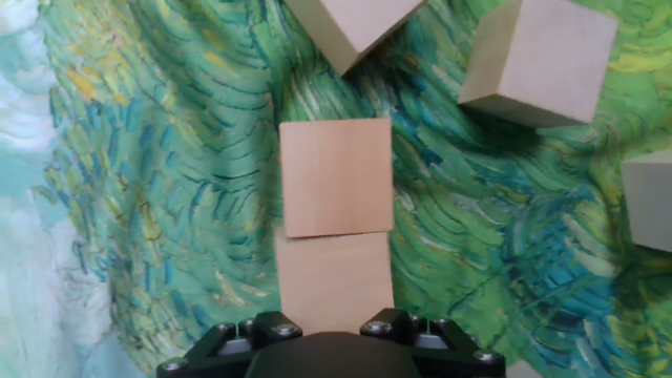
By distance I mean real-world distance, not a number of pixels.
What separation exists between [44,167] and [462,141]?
0.25m

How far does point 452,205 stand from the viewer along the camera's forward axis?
314 millimetres

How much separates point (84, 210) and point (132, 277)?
49 millimetres

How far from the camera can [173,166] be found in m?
0.29

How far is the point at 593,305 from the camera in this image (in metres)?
0.33

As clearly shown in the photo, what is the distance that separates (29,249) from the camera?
28.2cm

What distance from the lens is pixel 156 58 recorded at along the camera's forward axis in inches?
11.10

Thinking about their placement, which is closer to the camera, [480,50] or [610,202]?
[480,50]

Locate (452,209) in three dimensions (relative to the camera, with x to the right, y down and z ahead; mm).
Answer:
(75, 16, 315)

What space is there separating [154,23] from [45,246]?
14.6cm

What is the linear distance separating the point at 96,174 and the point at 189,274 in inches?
3.19

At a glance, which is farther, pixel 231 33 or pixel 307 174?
pixel 231 33

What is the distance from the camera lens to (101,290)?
0.936 ft

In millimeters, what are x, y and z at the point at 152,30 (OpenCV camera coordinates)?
(-108, -89, 277)

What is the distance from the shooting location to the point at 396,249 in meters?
0.31

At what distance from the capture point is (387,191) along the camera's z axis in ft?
0.82

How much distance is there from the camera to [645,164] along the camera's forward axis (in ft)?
1.01

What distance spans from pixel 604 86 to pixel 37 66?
1.171 feet

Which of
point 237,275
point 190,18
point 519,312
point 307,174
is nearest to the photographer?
point 307,174

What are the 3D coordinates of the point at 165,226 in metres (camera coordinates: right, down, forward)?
(-0.106, 0.025, 0.291)

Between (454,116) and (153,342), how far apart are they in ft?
0.78

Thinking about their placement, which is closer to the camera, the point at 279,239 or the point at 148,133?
the point at 279,239

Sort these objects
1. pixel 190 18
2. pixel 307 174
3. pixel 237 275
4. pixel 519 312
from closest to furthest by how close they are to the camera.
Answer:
pixel 307 174 → pixel 190 18 → pixel 237 275 → pixel 519 312
